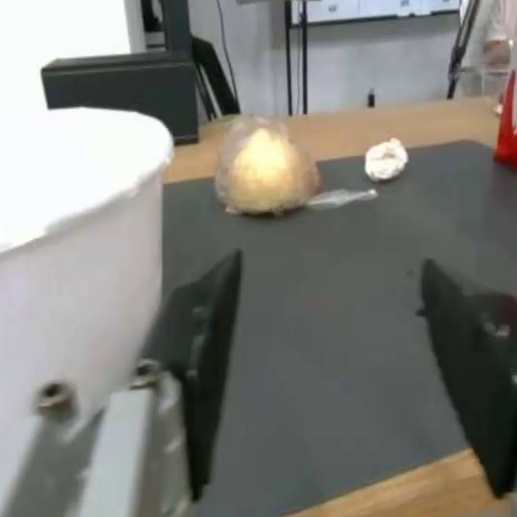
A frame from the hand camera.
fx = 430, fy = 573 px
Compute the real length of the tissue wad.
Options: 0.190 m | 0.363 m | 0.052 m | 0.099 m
0.052 m
